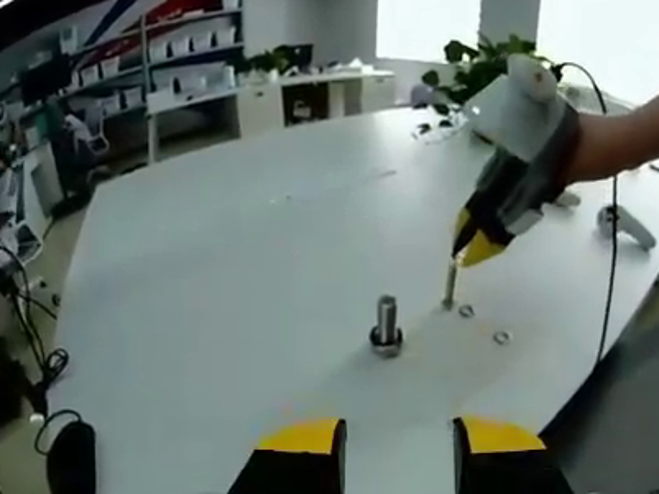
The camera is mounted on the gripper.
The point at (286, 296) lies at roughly 18.0 inches from the camera.
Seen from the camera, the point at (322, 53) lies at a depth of 198.4 inches.
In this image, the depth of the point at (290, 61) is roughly 142.7 inches.
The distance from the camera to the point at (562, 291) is 15.7 inches.
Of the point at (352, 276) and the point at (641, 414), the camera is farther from the point at (352, 276).
